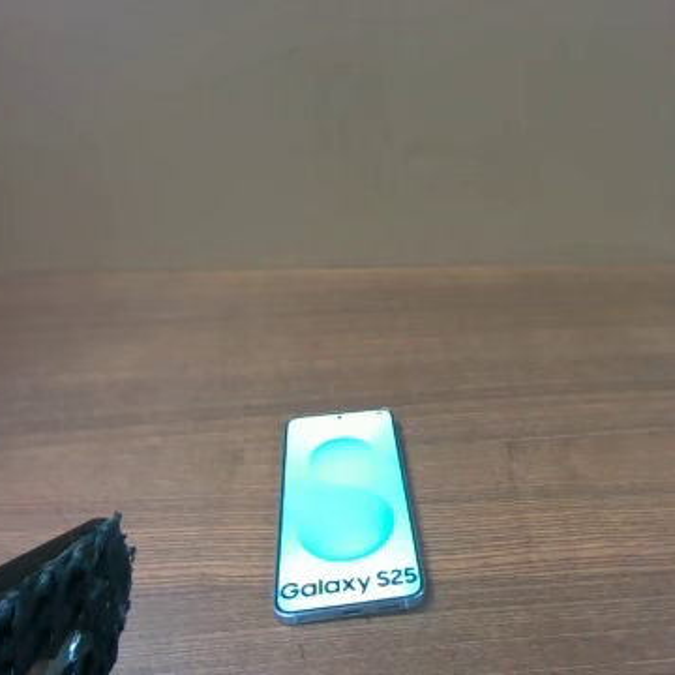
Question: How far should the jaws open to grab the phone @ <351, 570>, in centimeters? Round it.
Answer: It measures about 7 cm.

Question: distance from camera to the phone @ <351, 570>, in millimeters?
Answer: The camera is 288 mm from the phone @ <351, 570>.

